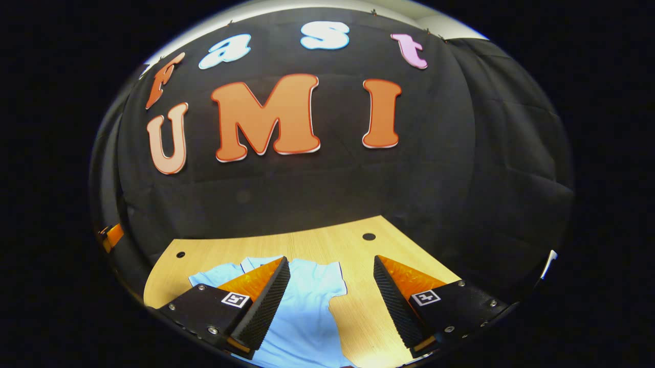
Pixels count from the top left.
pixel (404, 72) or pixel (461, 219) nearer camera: Pixel (404, 72)
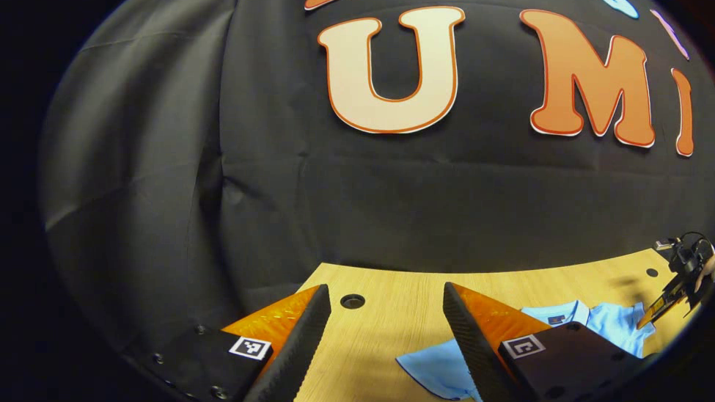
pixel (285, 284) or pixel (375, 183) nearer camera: Pixel (375, 183)
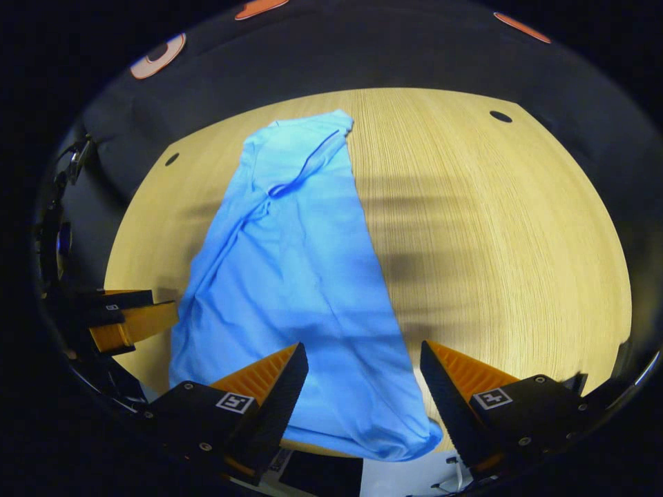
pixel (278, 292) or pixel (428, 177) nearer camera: Pixel (278, 292)
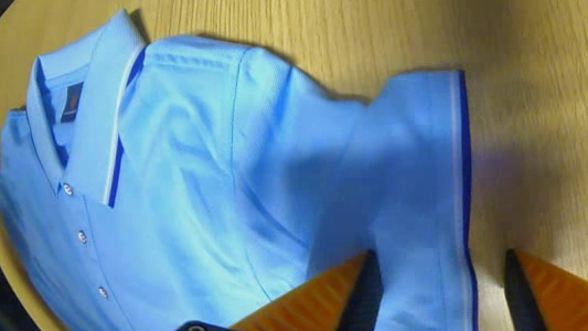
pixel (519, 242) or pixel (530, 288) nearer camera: Pixel (530, 288)
